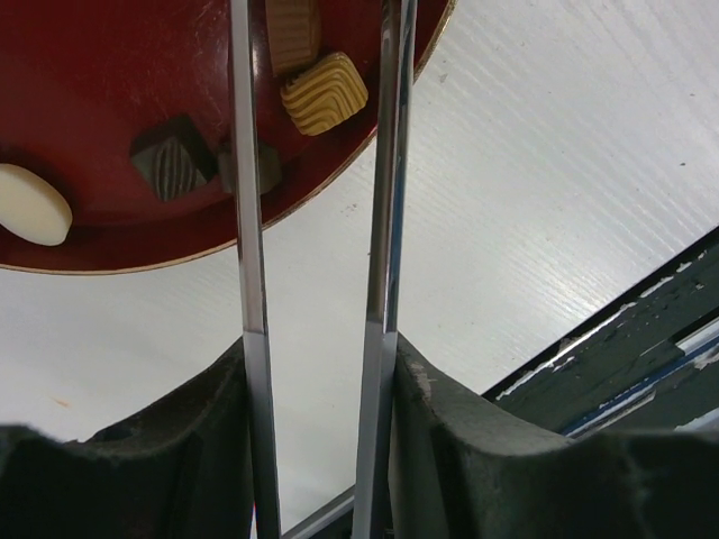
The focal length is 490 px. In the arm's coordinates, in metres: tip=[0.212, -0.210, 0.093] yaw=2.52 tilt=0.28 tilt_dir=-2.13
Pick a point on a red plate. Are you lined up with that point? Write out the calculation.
Red plate: pixel (74, 72)
Going straight down, the gripper lands at: (327, 207)
Offset right in the picture ~ -0.094 m
Offset up in the picture ~ 0.059 m
Picture right, in the arm's axes = (cos(yaw), sin(yaw)) = (cos(2.52), sin(2.52)) = (-0.813, 0.582)
Picture up, in the arm's axes = (-sin(yaw), cos(yaw)) = (-0.582, -0.813)
Move = offset right * picture right + offset up * picture up = -0.094 * (-0.813, 0.582) + 0.059 * (-0.582, -0.813) = (0.042, -0.103) m
Goal = tip + move = (0.212, -0.210) + (0.042, -0.103) = (0.254, -0.313) m
Distance to move = sqrt(0.042**2 + (-0.103)**2) = 0.111 m
Lined up (within 0.02 m)? 0.111 >= 0.02, so no
